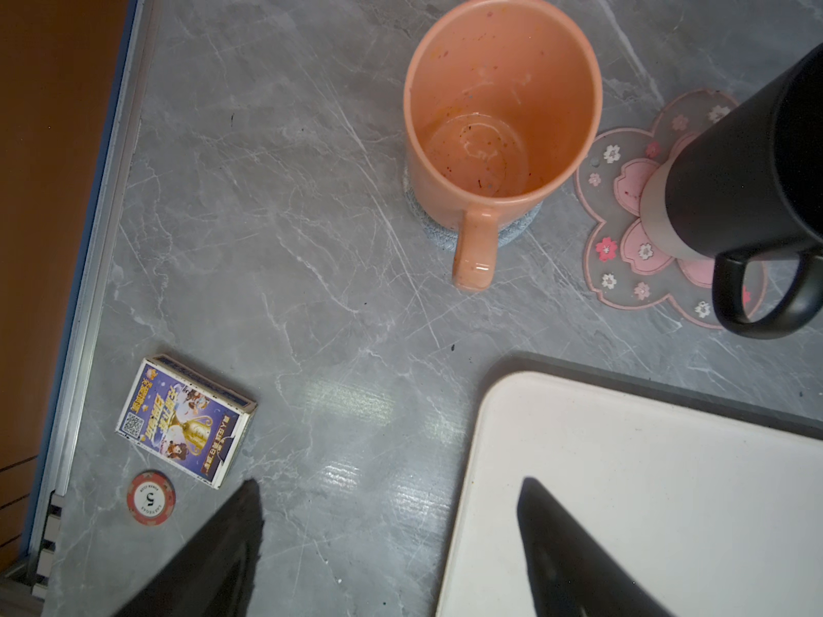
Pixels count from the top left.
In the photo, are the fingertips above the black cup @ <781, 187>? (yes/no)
no
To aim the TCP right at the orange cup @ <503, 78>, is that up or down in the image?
up
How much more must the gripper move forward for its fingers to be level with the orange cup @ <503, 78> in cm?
approx. 17.5 centimeters
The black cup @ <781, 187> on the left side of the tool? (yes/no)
no
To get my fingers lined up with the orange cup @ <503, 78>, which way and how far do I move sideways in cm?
7.0 centimeters to the right
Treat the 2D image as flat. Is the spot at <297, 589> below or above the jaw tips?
below
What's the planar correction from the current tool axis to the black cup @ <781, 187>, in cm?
16.3 centimeters to the right, 6.3 centimeters up
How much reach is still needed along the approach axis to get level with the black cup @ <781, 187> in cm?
approx. 8.4 centimeters
